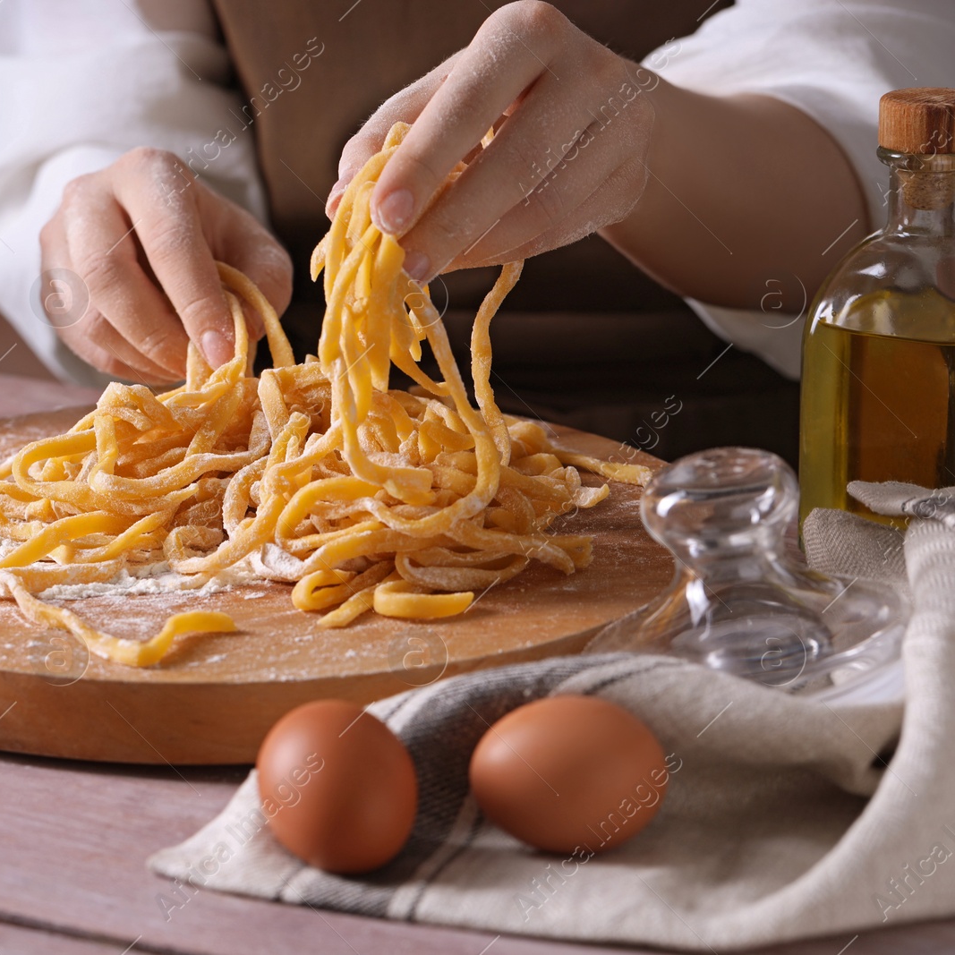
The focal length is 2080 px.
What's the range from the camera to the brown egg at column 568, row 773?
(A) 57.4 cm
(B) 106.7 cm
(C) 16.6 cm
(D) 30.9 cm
A
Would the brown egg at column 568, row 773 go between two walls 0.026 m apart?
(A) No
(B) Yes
A
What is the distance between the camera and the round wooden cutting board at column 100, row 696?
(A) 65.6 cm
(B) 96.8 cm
A
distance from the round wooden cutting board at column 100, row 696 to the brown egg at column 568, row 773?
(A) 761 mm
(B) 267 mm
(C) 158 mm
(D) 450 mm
C
